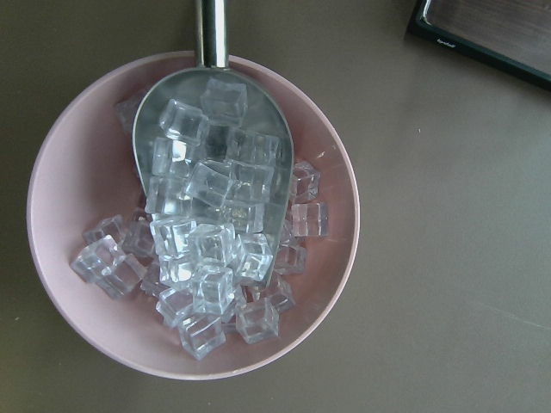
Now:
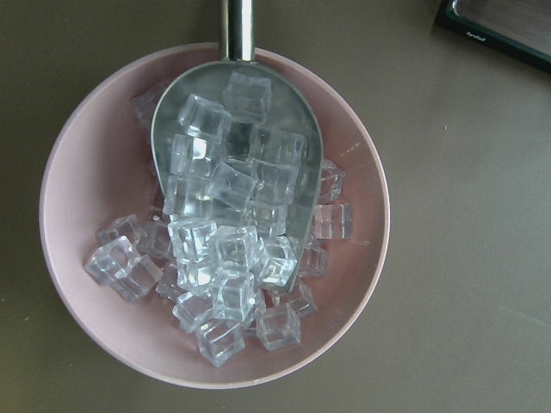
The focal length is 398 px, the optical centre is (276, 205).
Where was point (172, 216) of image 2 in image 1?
[154, 215]
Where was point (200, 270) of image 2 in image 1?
[180, 266]
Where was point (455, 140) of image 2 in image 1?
[429, 142]
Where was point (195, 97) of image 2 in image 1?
[175, 102]
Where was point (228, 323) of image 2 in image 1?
[209, 318]
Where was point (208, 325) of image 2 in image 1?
[190, 320]
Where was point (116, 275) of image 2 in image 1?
[102, 273]
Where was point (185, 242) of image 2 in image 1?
[166, 239]
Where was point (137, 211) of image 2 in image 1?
[122, 212]
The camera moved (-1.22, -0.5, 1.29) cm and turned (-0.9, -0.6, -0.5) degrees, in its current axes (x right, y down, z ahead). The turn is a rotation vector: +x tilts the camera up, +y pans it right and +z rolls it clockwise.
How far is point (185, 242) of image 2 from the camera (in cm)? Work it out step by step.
Same point in image 1: (166, 239)
Lens distortion: small
With the camera's turn undone = (166, 239) rotated by (0.9, 0.6, 0.5) degrees = (170, 232)
Parallax in x = 170 − 185 = -15 px
Pixels from centre = 170 − 276 = -106 px
Depth = (focal length × move right − pixels from centre × move ahead) / parallax = (398 × (-1.22) − (-106) × 1.29) / (-15) = (-485.56 − (-136.74)) / (-15) = -348.82 / (-15) = 23.3 cm
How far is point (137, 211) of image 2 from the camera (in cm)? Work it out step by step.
Same point in image 1: (122, 212)
Lens distortion: small
With the camera's turn undone = (122, 212) rotated by (0.9, 0.6, 0.5) degrees = (127, 204)
Parallax in x = 127 − 137 = -10 px
Pixels from centre = 127 − 276 = -149 px
Depth = (focal length × move right − pixels from centre × move ahead) / parallax = (398 × (-1.22) − (-149) × 1.29) / (-10) = (-485.56 − (-192.21)) / (-10) = -293.35 / (-10) = 29.3 cm
